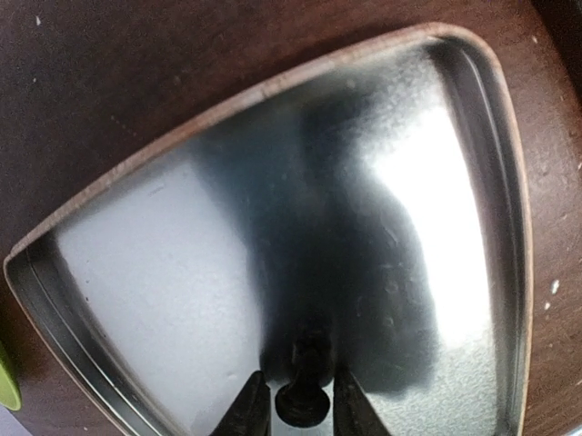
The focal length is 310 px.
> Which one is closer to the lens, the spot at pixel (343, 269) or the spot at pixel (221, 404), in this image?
the spot at pixel (343, 269)
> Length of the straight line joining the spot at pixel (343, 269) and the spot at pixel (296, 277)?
12 millimeters
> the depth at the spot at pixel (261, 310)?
85 millimeters
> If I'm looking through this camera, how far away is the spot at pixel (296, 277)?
80 millimeters
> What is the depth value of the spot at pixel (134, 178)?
75 millimeters
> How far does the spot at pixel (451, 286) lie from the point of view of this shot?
75 millimeters
